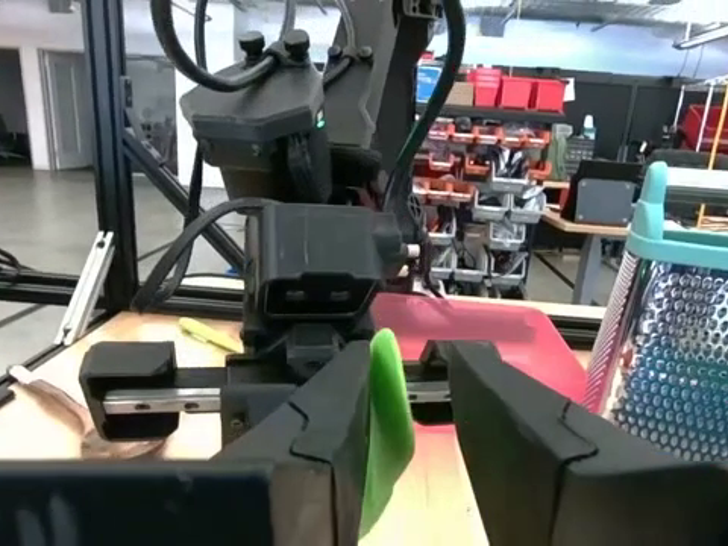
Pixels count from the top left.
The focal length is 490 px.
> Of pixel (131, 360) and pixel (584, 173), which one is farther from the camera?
Pixel (584, 173).
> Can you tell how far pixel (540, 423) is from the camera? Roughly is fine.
7 centimeters.
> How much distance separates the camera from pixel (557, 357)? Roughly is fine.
48 centimeters.
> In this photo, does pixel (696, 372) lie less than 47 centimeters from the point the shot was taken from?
Yes.
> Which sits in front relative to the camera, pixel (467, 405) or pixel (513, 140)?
Pixel (467, 405).
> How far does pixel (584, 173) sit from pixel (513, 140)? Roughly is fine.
32 centimeters.
